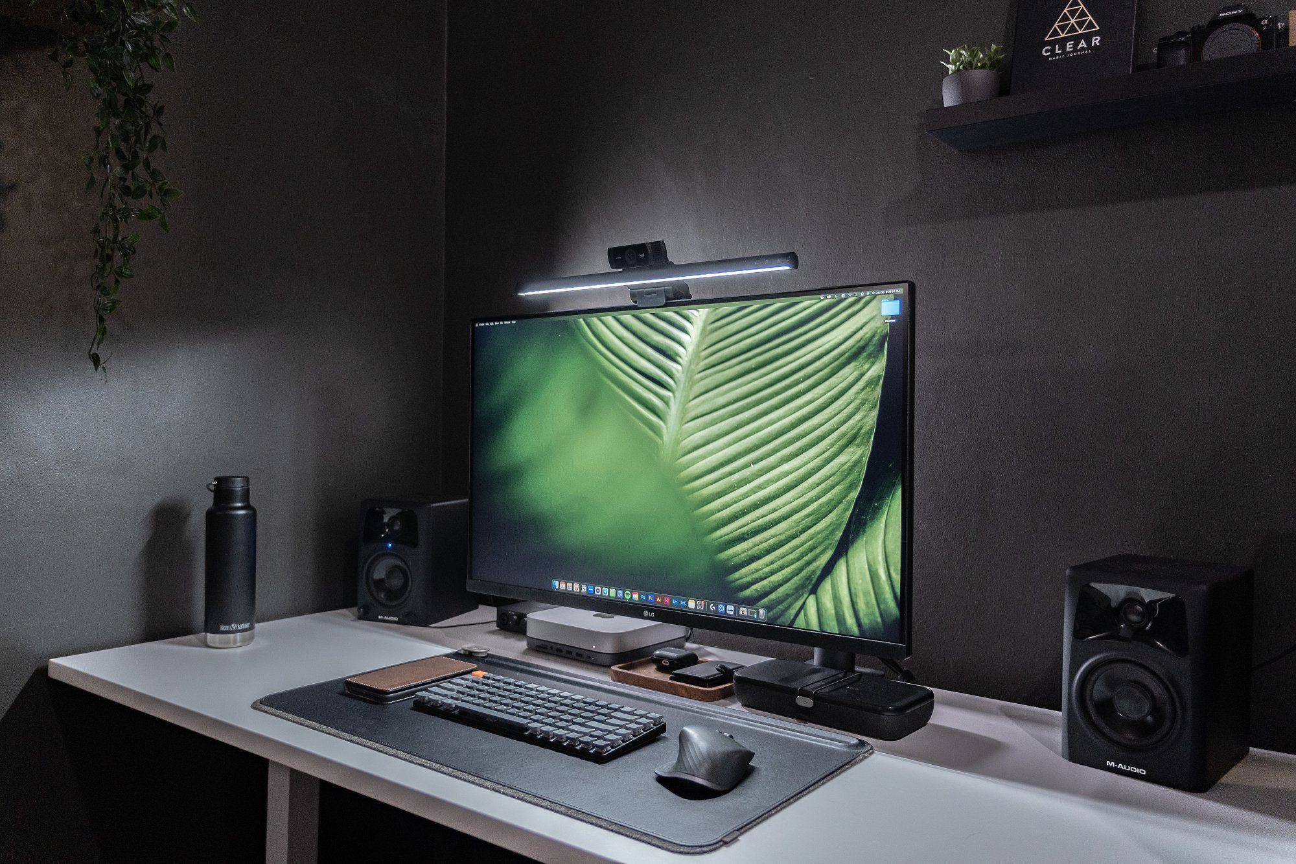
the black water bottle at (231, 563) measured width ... 7 cm
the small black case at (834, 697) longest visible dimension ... 24 cm
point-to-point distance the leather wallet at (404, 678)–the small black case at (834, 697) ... 55 cm
